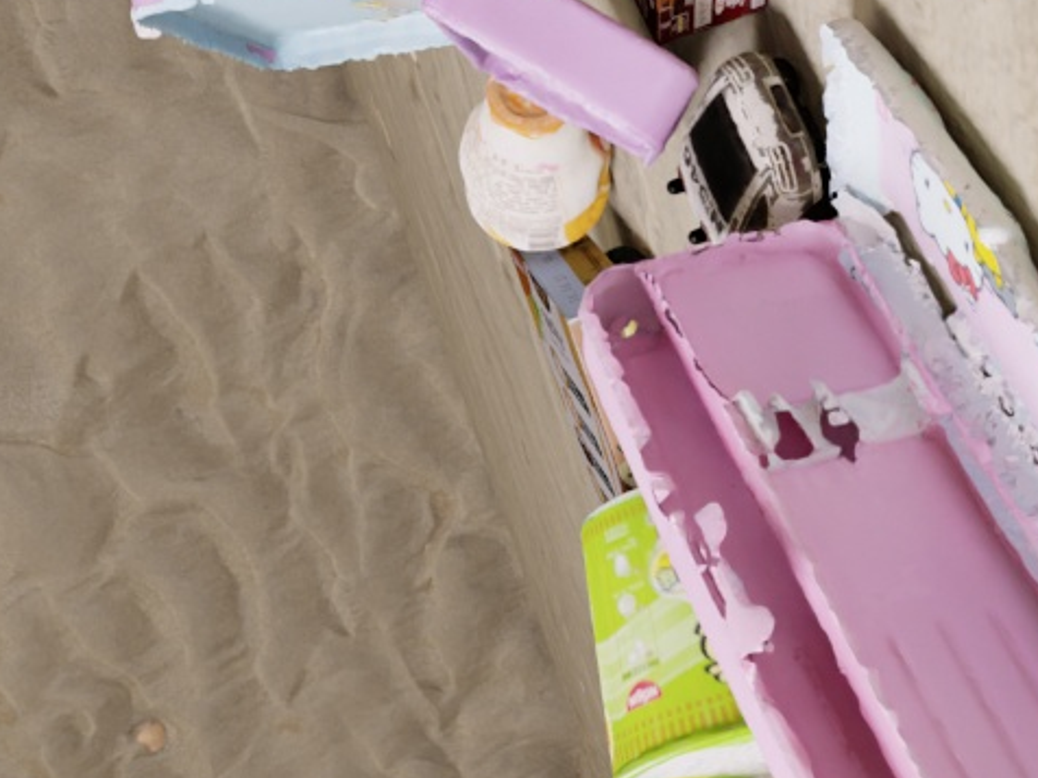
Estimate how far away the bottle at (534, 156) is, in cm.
83.1
